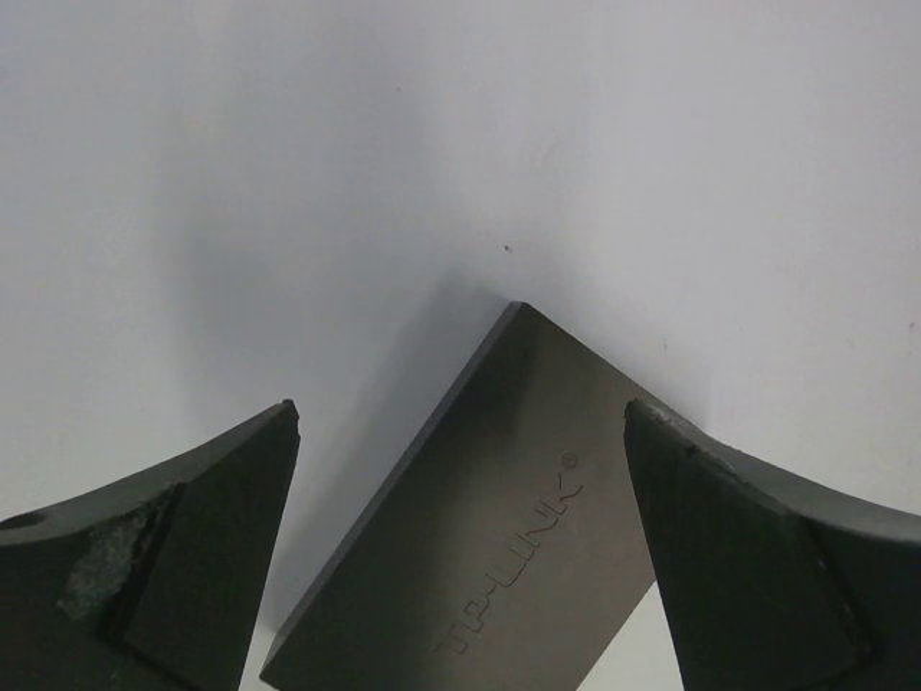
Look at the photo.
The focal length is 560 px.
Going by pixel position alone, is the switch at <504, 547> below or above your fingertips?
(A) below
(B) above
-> (A) below
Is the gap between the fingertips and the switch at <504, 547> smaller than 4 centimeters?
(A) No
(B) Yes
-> (A) No
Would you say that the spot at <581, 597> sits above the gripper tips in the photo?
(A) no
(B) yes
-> (A) no
